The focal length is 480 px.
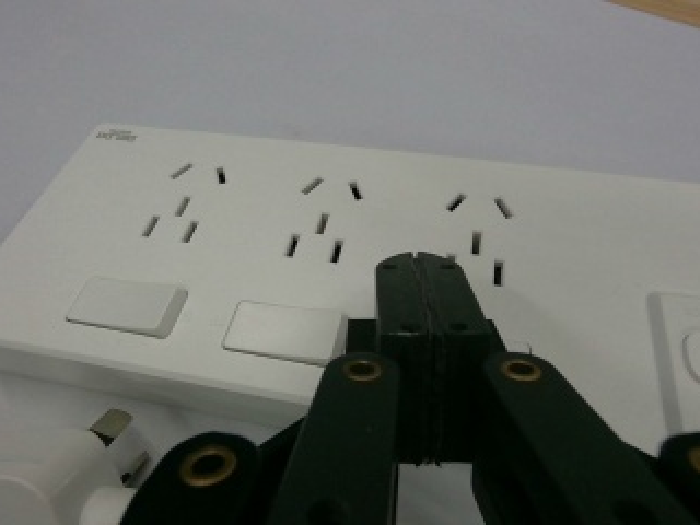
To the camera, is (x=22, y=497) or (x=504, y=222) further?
(x=504, y=222)

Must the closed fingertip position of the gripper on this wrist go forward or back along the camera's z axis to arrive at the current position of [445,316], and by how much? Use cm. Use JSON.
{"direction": "back", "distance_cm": 3.1}

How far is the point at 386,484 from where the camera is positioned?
0.05 metres

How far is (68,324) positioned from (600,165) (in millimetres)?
183

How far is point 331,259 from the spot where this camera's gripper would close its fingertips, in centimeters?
2.8

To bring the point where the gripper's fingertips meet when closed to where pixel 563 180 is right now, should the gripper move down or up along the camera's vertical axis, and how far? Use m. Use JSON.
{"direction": "up", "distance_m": 0.031}

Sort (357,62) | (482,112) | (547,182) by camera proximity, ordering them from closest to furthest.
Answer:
(547,182) → (482,112) → (357,62)

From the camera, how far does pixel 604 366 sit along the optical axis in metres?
0.11

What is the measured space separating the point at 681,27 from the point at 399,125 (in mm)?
157

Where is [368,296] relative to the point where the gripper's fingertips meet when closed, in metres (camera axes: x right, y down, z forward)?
(-0.010, 0.002, 0.008)

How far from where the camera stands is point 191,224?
14.2 cm

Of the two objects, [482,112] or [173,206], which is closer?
[173,206]

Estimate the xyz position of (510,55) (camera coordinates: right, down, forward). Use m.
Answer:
(0.076, -0.098, 0.221)

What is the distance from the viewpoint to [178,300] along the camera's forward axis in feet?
0.41

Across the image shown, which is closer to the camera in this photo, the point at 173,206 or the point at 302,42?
the point at 173,206

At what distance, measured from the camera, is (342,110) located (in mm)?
206

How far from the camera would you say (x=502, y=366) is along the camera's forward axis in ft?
0.23

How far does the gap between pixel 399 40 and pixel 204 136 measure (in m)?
0.12

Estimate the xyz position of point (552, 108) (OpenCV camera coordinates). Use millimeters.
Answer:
(86, -65, 196)

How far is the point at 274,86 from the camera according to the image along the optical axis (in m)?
0.22

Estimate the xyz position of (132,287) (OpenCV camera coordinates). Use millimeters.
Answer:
(-58, 7, 129)

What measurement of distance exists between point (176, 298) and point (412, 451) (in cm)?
7.5

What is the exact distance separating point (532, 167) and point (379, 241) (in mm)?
55

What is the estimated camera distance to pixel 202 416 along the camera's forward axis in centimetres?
13.2

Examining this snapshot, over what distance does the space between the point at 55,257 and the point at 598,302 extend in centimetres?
14.8

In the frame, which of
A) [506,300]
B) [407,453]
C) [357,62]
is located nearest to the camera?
[407,453]

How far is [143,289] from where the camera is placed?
129 millimetres
